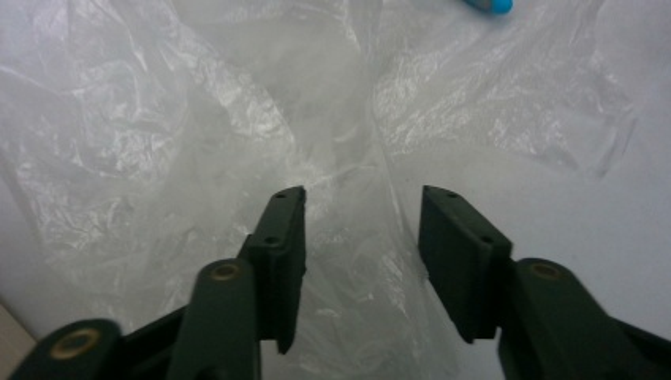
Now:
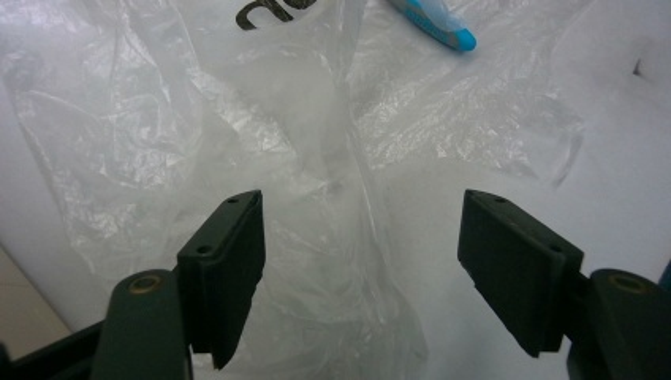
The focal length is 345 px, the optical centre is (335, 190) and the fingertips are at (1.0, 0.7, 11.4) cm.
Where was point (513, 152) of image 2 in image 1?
[551, 137]
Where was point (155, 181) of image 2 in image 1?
[141, 168]
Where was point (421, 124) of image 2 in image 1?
[447, 102]
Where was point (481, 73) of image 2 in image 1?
[518, 40]
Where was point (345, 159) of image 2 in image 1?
[360, 145]
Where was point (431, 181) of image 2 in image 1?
[456, 171]
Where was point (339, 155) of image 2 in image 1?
[353, 141]
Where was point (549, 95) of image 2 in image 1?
[594, 68]
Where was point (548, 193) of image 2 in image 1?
[590, 186]
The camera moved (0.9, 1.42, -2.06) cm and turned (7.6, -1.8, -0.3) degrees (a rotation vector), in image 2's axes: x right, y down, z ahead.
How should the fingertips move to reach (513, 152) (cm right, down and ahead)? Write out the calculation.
Match in image 1: (551, 137)
Lens distortion: small
Without the rotation = (551, 137) rotated by (-7.6, 1.8, 0.3) degrees = (564, 184)
Parallax in x = 564 - 513 = 51 px
Pixels from centre = 564 - 335 = 229 px
Depth = (focal length × move right - pixels from centre × move ahead) / parallax = (345 × 0.9 - 229 × (-2.06)) / 51 = (310.5 - (-471.74)) / 51 = 782.24 / 51 = 15.3 cm
Right of the camera = (x - centre x) × depth / focal length = (513 - 335) × 15.3 / 345 = 7.9 cm
Down from the camera = (y - centre y) × depth / focal length = (152 - 190) × 15.3 / 345 = -1.7 cm
Offset = (right, down, depth) - fingertips = (7.9, -1.7, 15.3) - (1.0, 0.7, 11.4) = (6.9, -2.4, 3.9) cm
Would the fingertips close on that exact spot? no
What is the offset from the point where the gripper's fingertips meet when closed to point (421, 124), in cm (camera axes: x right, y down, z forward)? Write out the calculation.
Match in image 1: (447, 102)
Lens distortion: small
Without the rotation = (447, 102) rotated by (-7.6, 1.8, 0.3) degrees = (457, 149)
Parallax in x = 457 - 421 = 36 px
Pixels from centre = 457 - 335 = 122 px
Depth = (focal length × move right - pixels from centre × move ahead) / parallax = (345 × 0.9 - 122 × (-2.06)) / 36 = (310.5 - (-251.32)) / 36 = 561.82 / 36 = 15.6 cm
Right of the camera = (x - centre x) × depth / focal length = (421 - 335) × 15.6 / 345 = 3.9 cm
Down from the camera = (y - centre y) × depth / focal length = (124 - 190) × 15.6 / 345 = -3.0 cm
Offset = (right, down, depth) - fingertips = (3.9, -3.0, 15.6) - (1.0, 0.7, 11.4) = (2.9, -3.7, 4.2) cm
Would the fingertips close on that exact spot? no
